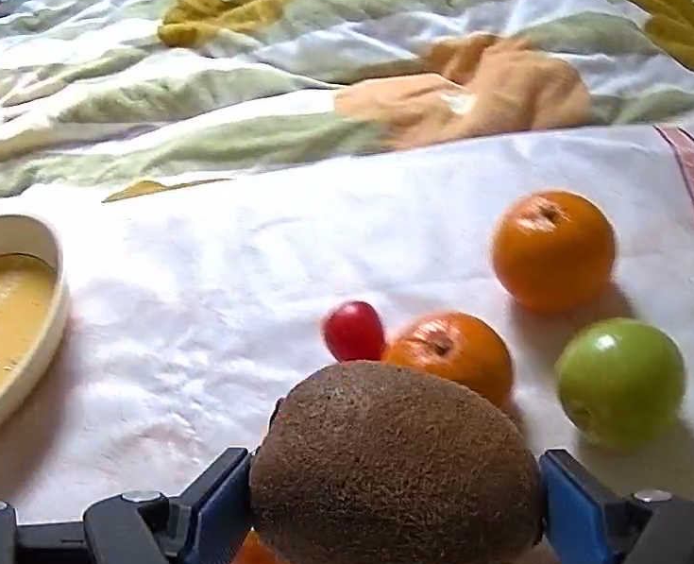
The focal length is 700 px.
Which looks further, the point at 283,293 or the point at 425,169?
the point at 425,169

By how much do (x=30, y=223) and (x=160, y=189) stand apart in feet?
1.165

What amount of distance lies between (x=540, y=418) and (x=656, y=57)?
23.43 inches

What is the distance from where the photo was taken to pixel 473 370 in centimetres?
28.7

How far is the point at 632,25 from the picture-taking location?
2.487 feet

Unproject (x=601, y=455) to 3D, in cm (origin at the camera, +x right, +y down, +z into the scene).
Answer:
(11.1, 7.6, 28.7)

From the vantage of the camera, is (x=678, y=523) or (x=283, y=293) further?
(x=283, y=293)

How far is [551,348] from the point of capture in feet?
1.081

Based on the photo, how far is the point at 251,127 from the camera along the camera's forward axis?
0.806 m

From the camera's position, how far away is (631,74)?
0.721 metres

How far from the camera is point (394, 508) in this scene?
11.3cm

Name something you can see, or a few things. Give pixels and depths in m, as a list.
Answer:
- kiwi (395, 480): 0.114 m
- white cloth (210, 291): 0.409 m

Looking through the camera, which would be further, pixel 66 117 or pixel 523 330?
pixel 66 117

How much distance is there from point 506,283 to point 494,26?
59.7 cm

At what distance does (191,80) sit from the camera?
913mm

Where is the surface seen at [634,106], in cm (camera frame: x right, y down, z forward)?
(30.5, -19.0, 69.5)

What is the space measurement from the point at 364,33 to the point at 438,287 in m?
0.587

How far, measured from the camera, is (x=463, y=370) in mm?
286
